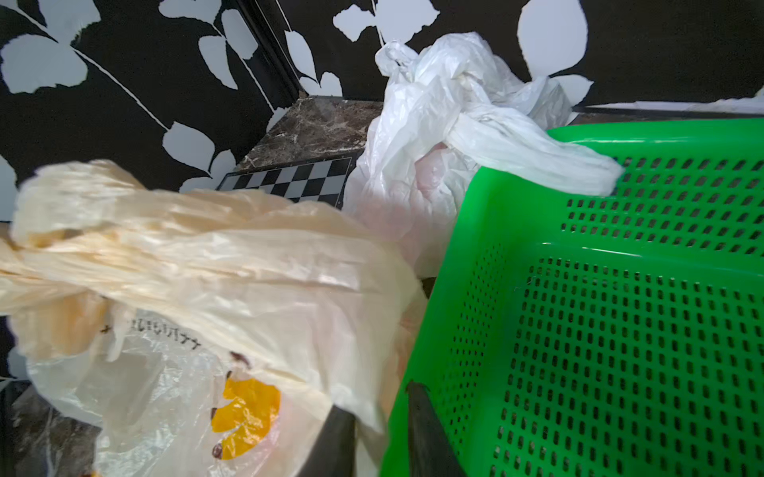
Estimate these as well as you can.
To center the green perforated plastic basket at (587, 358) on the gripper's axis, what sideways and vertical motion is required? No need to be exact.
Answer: right 15 cm and down 7 cm
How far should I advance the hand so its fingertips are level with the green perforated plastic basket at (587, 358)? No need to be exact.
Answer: 8 cm
